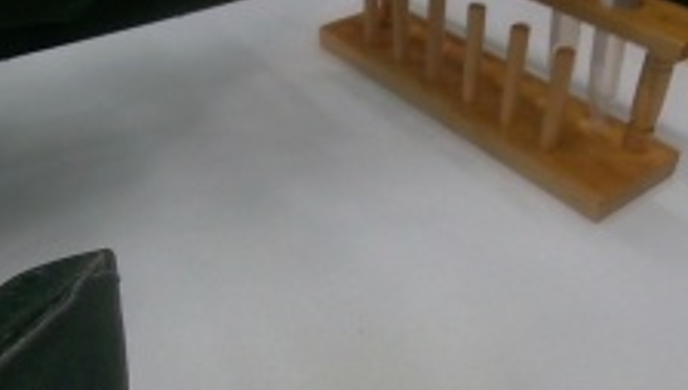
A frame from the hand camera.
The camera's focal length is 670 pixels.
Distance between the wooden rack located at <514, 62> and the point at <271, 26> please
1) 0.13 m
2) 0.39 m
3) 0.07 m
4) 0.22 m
4

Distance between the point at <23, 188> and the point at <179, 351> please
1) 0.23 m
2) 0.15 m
2

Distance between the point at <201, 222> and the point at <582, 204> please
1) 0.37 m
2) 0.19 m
2

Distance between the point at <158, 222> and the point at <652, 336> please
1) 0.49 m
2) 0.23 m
2

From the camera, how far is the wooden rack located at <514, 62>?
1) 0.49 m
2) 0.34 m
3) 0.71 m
2

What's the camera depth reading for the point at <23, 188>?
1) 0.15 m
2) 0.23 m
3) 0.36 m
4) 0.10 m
3

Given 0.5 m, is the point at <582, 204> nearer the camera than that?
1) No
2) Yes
2

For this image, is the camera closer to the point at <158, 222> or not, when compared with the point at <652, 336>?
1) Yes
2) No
2

